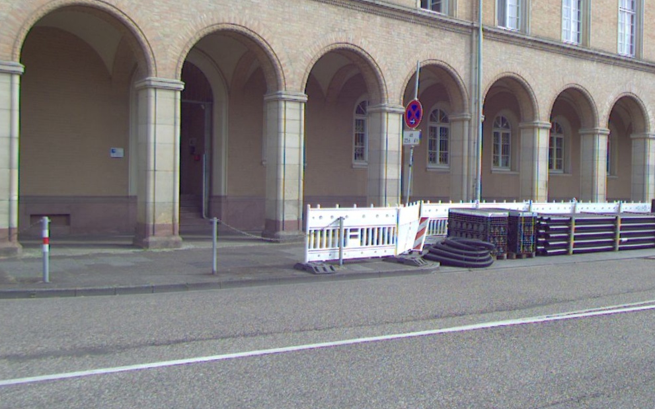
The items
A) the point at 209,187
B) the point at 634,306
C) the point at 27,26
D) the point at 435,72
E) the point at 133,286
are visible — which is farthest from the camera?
the point at 435,72

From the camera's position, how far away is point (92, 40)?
1597 cm

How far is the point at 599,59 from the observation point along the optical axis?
21855 millimetres

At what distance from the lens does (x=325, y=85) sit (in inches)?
772

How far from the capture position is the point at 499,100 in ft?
78.1

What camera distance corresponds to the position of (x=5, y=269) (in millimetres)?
10148

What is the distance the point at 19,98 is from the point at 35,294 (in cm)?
798

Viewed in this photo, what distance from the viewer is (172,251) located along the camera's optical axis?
12461mm

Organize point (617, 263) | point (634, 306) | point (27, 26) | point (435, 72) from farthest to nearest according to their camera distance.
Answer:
point (435, 72) > point (27, 26) > point (617, 263) > point (634, 306)

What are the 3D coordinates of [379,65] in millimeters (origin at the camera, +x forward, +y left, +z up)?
(16939, -1384, 3513)

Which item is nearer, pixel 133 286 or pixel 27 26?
pixel 133 286

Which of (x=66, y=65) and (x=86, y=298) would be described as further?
(x=66, y=65)

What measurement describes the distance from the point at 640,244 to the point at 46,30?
51.9 ft

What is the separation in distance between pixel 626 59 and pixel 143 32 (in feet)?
56.5

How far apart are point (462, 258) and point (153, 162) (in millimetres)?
6678

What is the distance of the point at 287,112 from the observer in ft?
50.9

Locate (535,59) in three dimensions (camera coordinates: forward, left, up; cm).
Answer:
(2023, -663, 445)

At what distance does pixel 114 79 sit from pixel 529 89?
1224 centimetres

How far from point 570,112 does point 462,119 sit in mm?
9478

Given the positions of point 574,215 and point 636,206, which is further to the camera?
point 636,206

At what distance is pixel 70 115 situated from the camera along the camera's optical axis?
15.8 meters

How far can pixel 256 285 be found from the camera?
9.89 meters

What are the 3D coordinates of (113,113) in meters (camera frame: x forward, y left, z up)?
(16.43, 5.24, 2.17)
